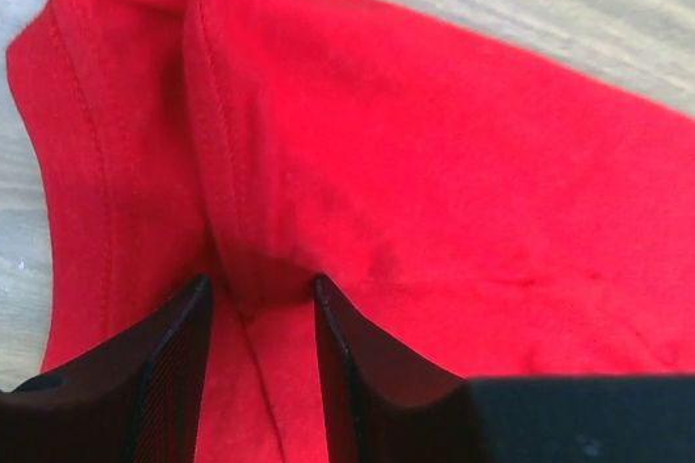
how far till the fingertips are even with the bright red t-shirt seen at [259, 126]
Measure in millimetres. about 26 millimetres
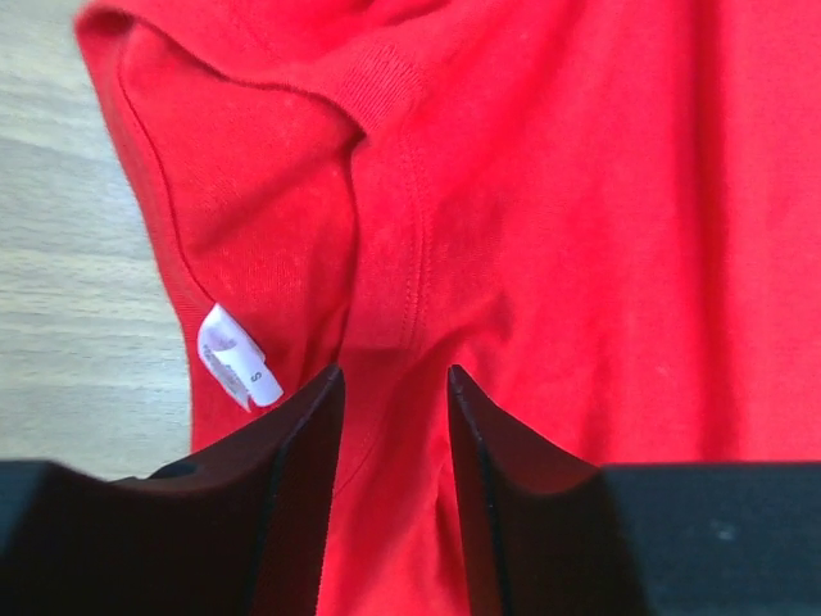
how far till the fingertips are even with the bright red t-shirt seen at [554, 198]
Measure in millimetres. about 57 millimetres
